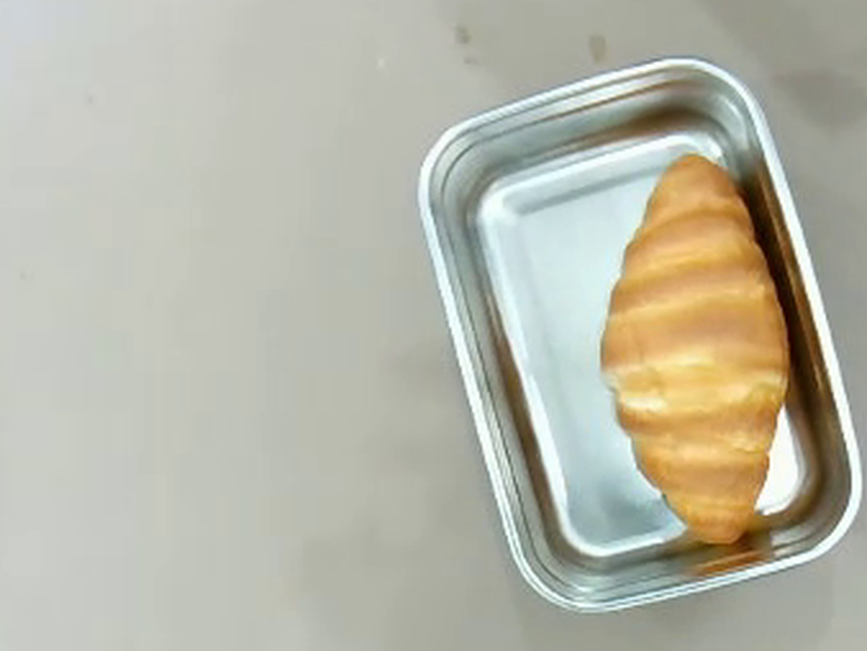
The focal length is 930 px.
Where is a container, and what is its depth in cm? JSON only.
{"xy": [539, 185], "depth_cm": 37.0}
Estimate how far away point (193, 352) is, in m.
0.42
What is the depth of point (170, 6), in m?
0.41
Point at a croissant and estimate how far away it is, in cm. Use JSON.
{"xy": [693, 352], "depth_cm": 32.2}
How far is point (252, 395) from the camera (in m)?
0.41
